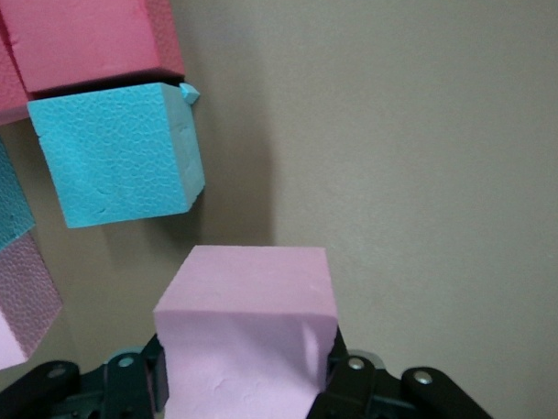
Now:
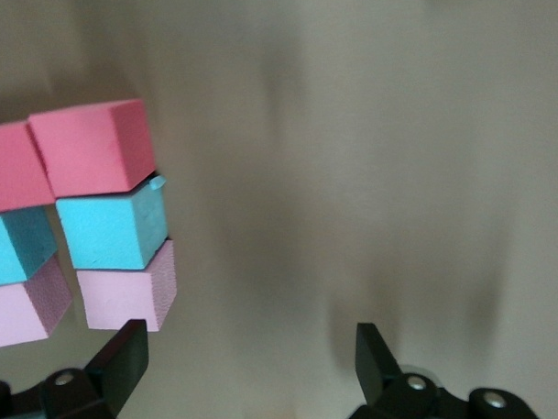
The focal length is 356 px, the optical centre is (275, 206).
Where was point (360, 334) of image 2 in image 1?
on the gripper
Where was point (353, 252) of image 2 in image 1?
[476, 180]
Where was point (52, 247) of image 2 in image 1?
[27, 219]
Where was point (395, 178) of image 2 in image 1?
[535, 55]
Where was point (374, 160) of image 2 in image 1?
[505, 31]
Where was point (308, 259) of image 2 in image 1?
[412, 198]
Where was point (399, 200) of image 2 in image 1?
[541, 90]
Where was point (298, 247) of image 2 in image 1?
[398, 180]
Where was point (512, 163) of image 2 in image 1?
out of view
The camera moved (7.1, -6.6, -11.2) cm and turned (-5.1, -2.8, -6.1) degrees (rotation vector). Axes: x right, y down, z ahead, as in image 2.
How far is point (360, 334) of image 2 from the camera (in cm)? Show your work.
Same point in image 1: it moves with the camera, so can't triangulate
Depth by eye ≈ 14.6 cm
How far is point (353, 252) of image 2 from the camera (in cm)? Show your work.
Same point in image 1: (476, 180)
Lens distortion: small
With the camera's turn undone = (476, 180) rotated by (5.1, 2.8, 6.1) degrees = (505, 170)
Disparity in x = 505 − 353 = 152 px
Pixels from centre = 505 − 275 = 230 px
Depth = (focal length × move right − pixels from centre × move ahead) / disparity = (356 × 7.1 − 230 × (-11.2)) / 152 = (2527.6 − (-2576)) / 152 = 5103.6 / 152 = 33.6 cm
